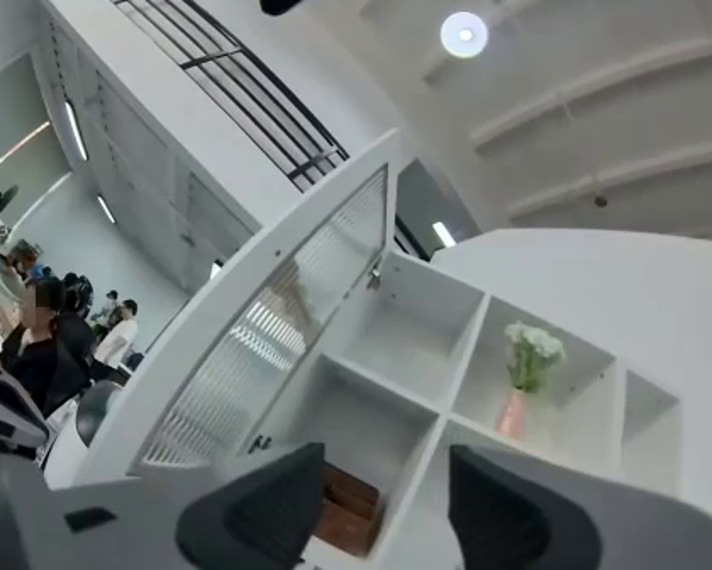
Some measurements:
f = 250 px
In this image, the depth of the surface at <277, 107> is roughly 229 cm.
The camera sees the surface at <441, 277> at a depth of 60 cm.
Of the two, the surface at <368, 301> and the surface at <272, 204>, the one nearest the camera is the surface at <368, 301>.
The distance between the lens and the surface at <497, 255> is 197 cm.
As for the surface at <433, 260> and the surface at <158, 324>, the farther away is the surface at <158, 324>.
The segment joining the surface at <368, 301> and the surface at <433, 260> has a length of 232 cm.
